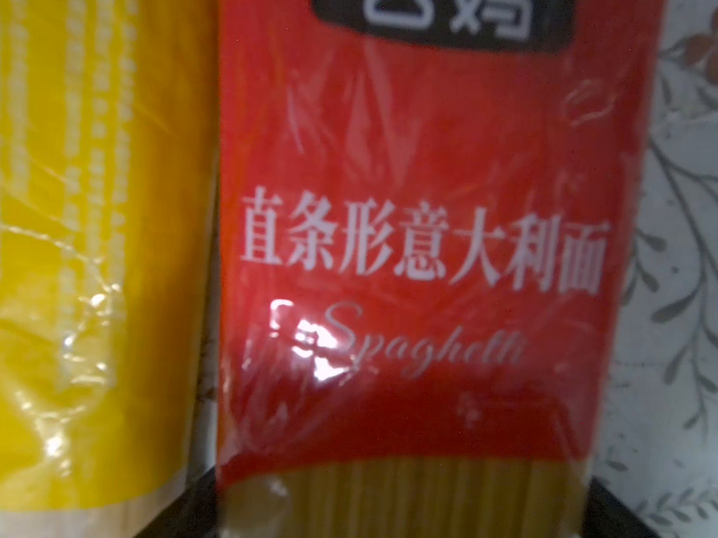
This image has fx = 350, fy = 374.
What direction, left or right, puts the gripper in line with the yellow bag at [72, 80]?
Left
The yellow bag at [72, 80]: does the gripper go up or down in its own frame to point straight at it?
Up
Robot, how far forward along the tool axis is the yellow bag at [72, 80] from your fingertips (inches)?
About 0.3 in
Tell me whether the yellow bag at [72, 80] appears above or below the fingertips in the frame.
Above
